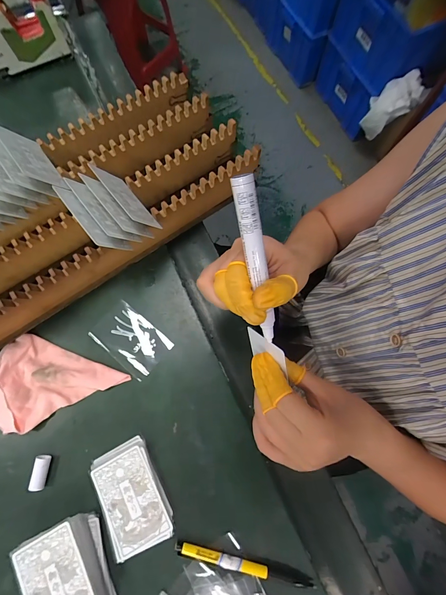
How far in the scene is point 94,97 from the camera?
17.53 inches

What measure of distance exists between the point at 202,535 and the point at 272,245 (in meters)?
0.291

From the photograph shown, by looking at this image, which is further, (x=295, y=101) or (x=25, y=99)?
(x=295, y=101)

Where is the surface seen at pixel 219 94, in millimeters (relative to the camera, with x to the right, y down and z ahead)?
(-15, -942, 1312)

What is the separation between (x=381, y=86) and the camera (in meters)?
1.164

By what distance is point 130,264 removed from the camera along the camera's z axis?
0.359 meters

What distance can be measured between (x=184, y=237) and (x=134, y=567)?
36.1 centimetres

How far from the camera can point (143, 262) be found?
0.364m

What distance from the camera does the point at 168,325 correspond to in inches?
13.61

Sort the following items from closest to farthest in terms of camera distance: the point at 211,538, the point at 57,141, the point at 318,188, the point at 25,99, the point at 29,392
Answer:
the point at 211,538
the point at 29,392
the point at 57,141
the point at 25,99
the point at 318,188

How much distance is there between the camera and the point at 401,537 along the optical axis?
0.936 metres

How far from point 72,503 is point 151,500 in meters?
0.081

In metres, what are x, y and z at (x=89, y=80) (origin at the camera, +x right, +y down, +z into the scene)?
(-0.212, -0.344, 0.449)

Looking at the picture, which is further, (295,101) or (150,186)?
(295,101)

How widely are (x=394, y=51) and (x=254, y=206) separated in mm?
1430

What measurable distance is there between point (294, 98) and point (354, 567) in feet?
5.371

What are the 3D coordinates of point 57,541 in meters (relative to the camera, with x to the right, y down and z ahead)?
(-0.151, 0.223, 0.258)

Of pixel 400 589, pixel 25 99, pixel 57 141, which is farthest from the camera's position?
pixel 400 589

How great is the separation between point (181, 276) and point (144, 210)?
92mm

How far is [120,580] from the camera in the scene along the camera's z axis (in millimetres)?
271

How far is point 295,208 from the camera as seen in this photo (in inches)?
48.09

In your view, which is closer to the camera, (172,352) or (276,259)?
(276,259)

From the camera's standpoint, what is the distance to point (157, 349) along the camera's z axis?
336 mm
